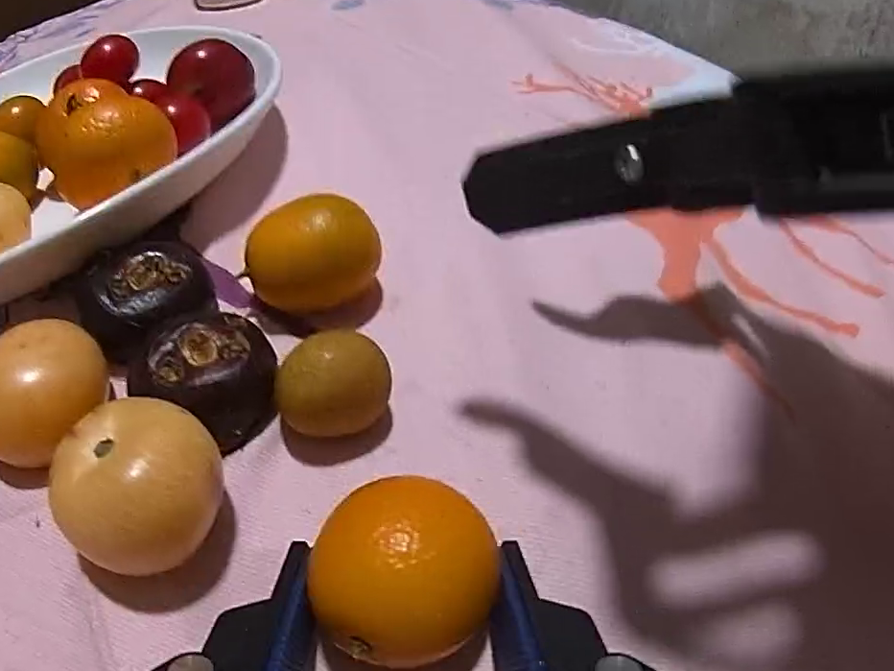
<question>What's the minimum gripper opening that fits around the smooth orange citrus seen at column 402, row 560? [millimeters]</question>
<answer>35 millimeters</answer>
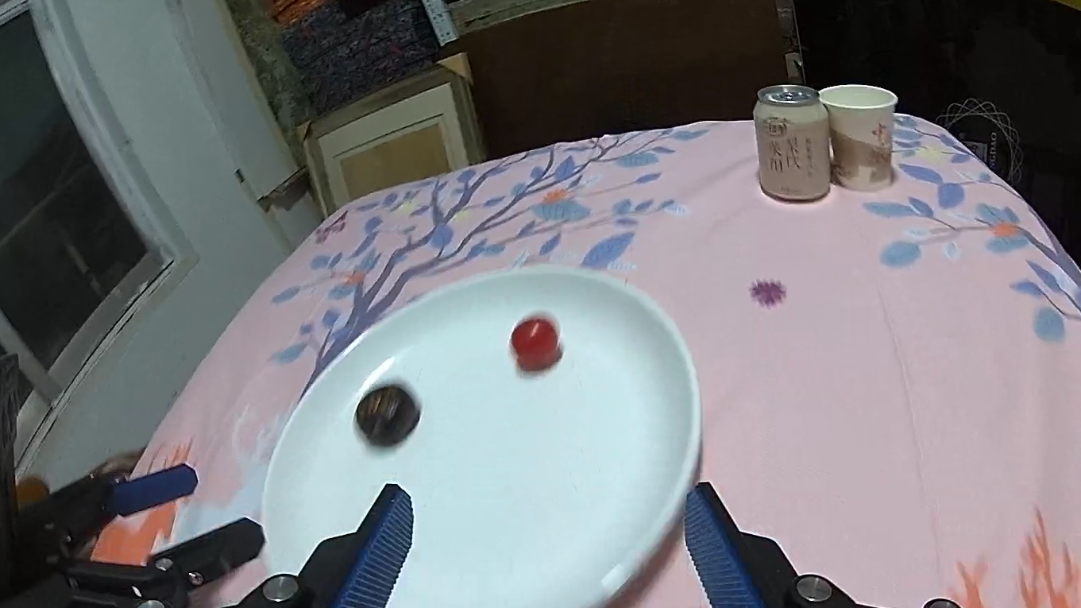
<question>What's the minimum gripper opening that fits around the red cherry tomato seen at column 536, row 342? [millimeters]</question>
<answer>28 millimeters</answer>
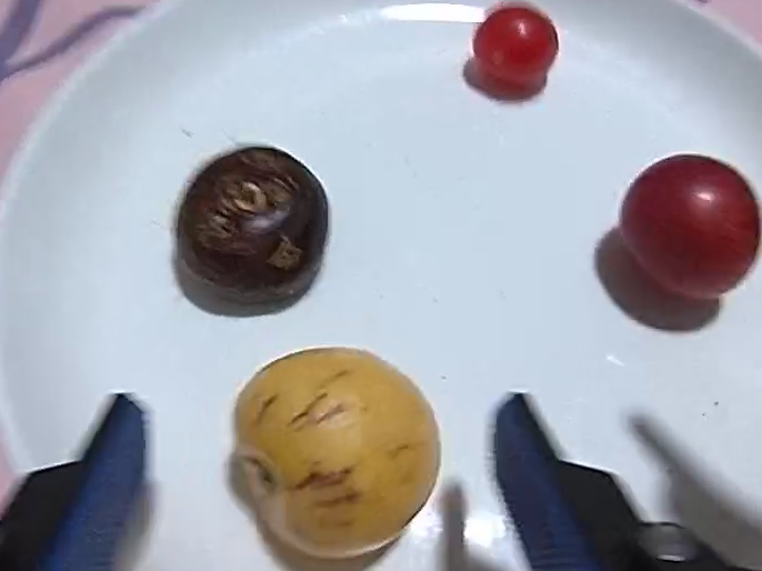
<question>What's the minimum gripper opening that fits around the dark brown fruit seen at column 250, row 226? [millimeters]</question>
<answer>38 millimeters</answer>
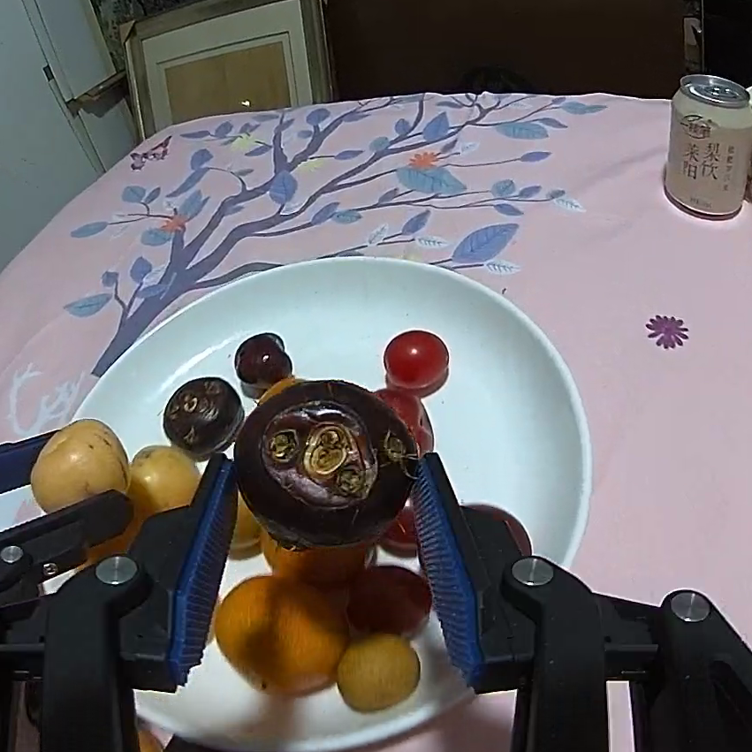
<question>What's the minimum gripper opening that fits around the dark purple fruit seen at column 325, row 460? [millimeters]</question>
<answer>41 millimeters</answer>
